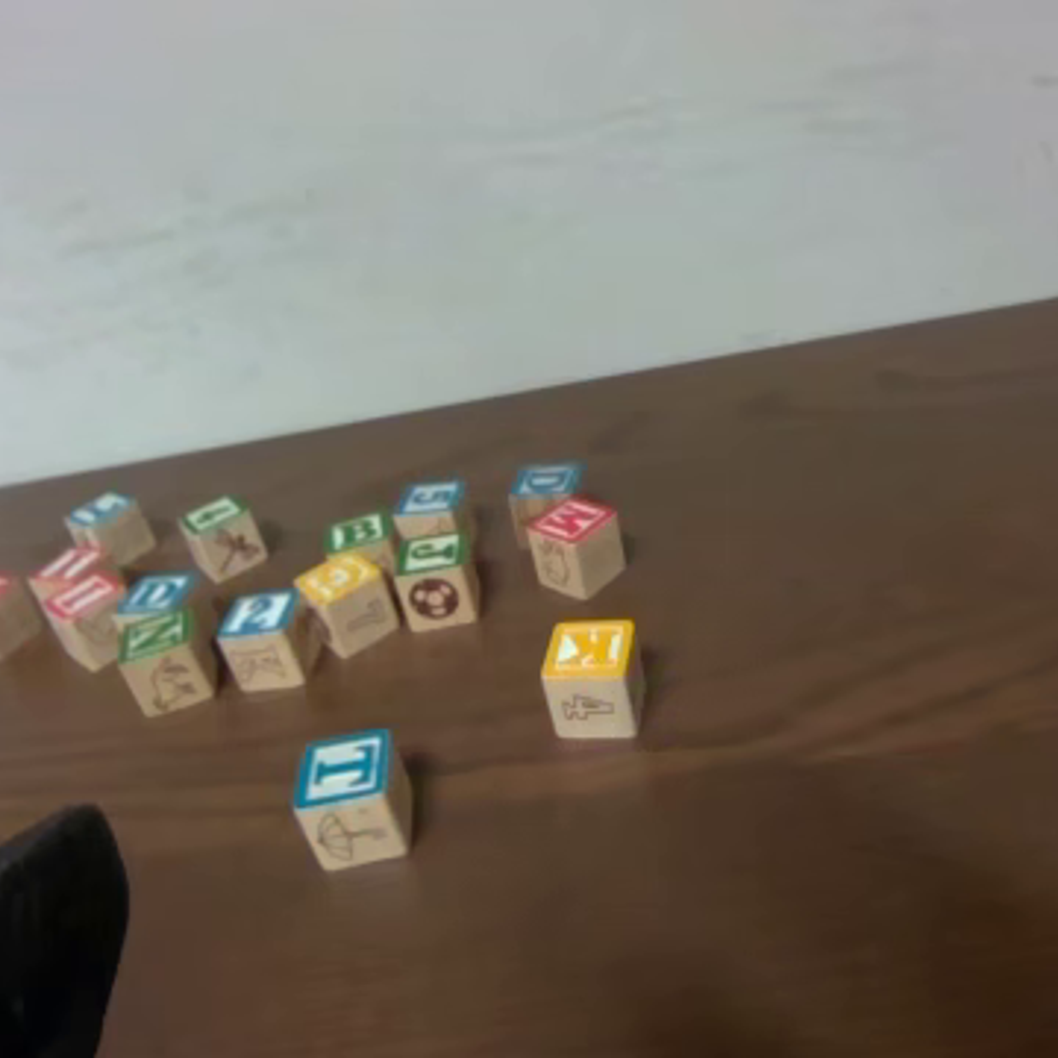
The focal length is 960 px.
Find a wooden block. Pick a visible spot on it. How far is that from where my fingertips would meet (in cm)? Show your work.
Where the fingertips would meet: pixel (576, 875), depth ≈ 9.5 cm
Wooden block: pixel (342, 586), depth ≈ 40.6 cm
Ahead = object depth - fingertip depth = 40.6 - 9.5 = 31.1 cm
Right of the fingertips ≈ -10.0 cm
Down from the fingertips ≈ -0.9 cm
Straight-line distance = √(ahead² + right² + down²) = √(31.1² + (-10.0)² + (-0.9)²) = 32.7 cm
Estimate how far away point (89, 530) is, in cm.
49.9
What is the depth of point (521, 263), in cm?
58.0
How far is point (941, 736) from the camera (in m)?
0.32
